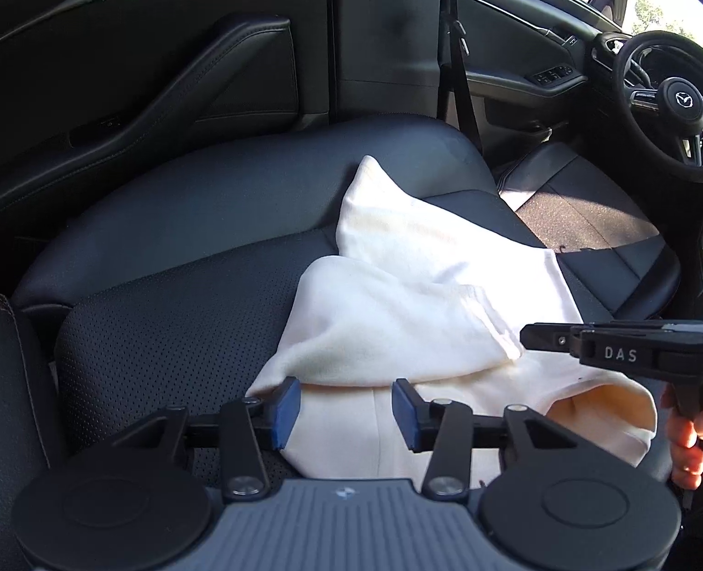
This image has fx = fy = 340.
Point to a black door panel, then give the depth in inches. Not visible? Then just say "missing".
=> (161, 76), 10.8 in
Can you see a black car seat? Yes or no?
=> Yes.
Which is closer to the camera if you compare the surface at (468, 187) and the surface at (487, 102)? Answer in a sentence.
=> Comparing how far the surface at (468, 187) and the surface at (487, 102) are from the camera, the nearer is the surface at (468, 187).
What depth would a depth sensor at the camera report for the cream white garment at (405, 301)? Answer in a sentence. Not visible? Then just say "missing".
=> The cream white garment at (405, 301) has a depth from the camera of 9.2 in.
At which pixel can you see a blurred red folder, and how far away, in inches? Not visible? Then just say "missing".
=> missing
